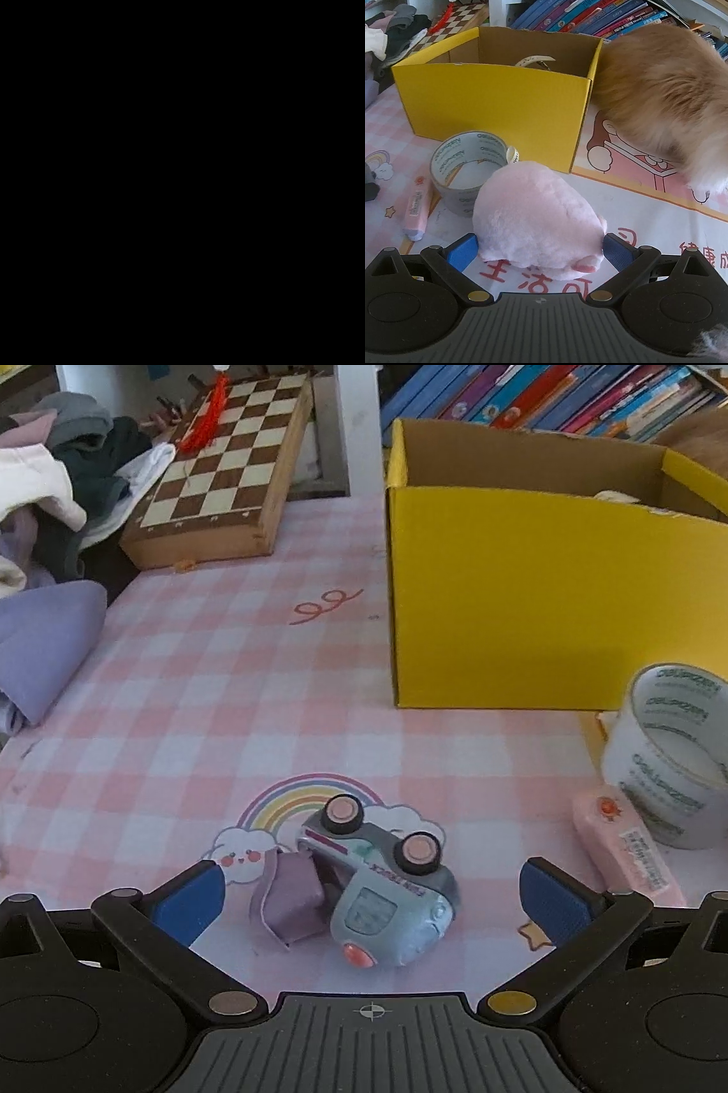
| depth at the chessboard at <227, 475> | 38.9 cm. |
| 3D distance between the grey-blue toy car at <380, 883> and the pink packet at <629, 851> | 9.9 cm. |
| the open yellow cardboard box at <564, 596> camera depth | 19.0 cm. |
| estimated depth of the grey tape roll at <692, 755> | 20.9 cm. |
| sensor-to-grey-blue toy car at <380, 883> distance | 14.0 cm. |
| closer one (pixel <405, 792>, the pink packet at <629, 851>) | The pink packet at <629, 851>. |
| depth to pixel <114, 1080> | 3.9 cm. |
